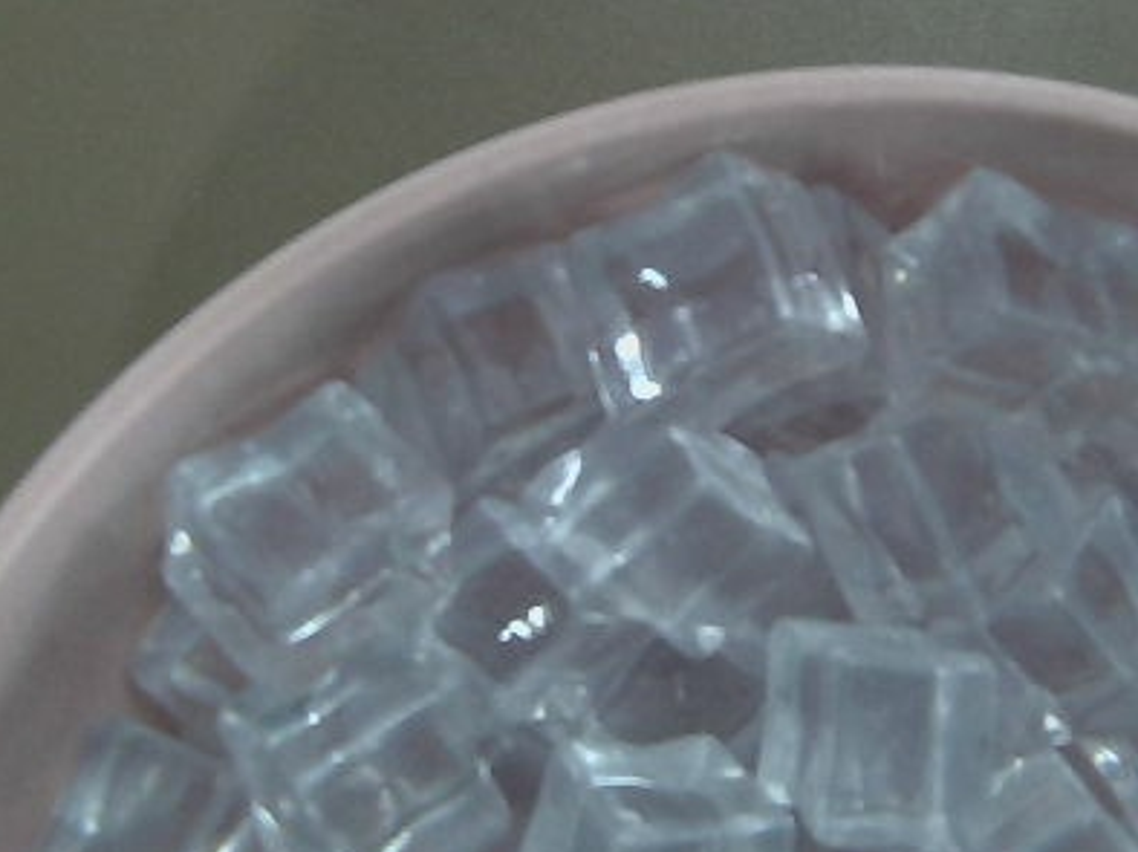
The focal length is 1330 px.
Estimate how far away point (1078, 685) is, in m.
0.164
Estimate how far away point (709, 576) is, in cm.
16.1
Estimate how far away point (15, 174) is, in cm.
21.4
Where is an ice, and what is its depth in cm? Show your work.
Location: (296, 515)
Edge pixels: (194, 616), (388, 430)
Span in pixels = sqrt((388 - 194)^2 + (616 - 430)^2) = 269 px
True span ≈ 3.2 cm
Distance = focal length * true span / span in pixels = 1330 * 3.2 / 269 = 15.8 cm
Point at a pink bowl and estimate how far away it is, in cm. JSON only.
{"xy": [12, 659], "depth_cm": 15.9}
